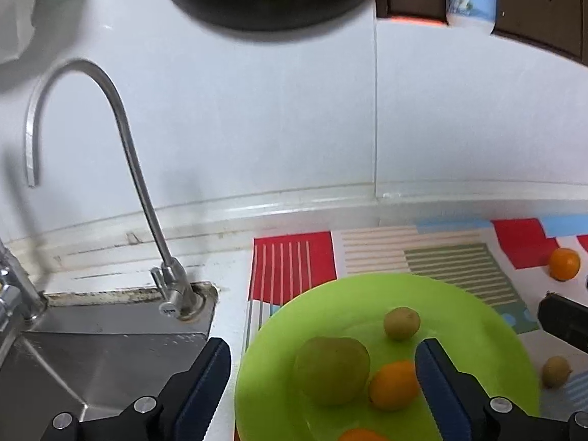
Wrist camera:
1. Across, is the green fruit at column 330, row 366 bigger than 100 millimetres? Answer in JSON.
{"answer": false}
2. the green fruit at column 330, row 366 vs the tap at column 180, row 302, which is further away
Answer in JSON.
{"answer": "tap"}
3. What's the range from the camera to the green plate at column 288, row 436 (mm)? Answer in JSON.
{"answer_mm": 179}
